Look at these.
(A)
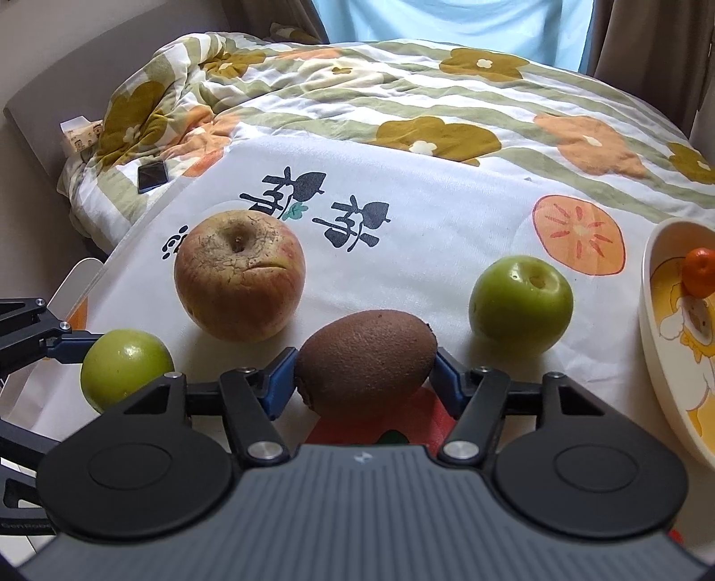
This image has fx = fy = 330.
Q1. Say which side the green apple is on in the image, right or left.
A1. Right

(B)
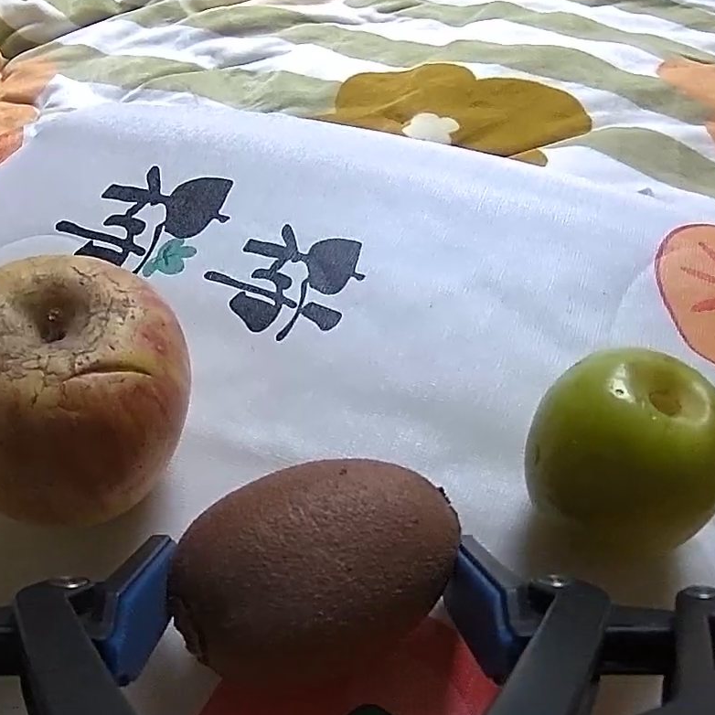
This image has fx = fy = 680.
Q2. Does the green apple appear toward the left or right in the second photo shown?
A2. Right

